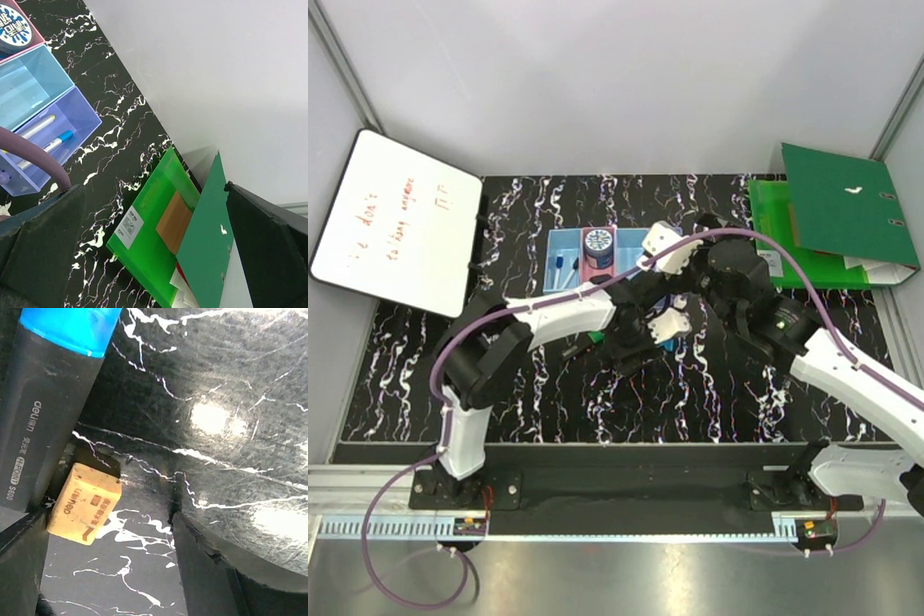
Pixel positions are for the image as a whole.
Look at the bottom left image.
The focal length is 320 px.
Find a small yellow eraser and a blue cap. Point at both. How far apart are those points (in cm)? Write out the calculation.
Small yellow eraser: at (83, 502), depth ≈ 13.0 cm
Blue cap: at (77, 313), depth ≈ 8.8 cm
Gap in the image plane ≈ 5.6 cm
Depth gap = 13.0 - 8.8 = 4.2 cm
Total distance = √(gap in the image plane² + depth gap²) = √(5.6² + 4.2²) = 7.0 cm
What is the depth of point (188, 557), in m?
0.122
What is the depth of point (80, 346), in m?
0.093
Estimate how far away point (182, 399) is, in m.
0.119
